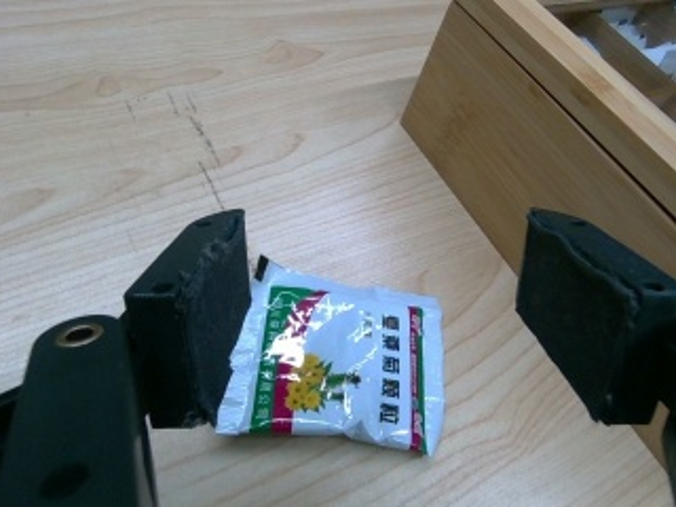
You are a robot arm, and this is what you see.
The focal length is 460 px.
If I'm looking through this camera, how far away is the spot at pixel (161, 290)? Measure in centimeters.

7.7 cm.

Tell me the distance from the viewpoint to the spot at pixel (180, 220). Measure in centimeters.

It's 19.4 cm away.

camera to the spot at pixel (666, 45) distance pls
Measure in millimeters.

About 243 mm from the camera.

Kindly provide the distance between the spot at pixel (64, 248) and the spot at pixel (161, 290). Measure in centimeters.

About 12.4 cm apart.

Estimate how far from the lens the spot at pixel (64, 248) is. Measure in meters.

Its depth is about 0.176 m.

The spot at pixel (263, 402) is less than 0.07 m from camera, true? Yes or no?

no

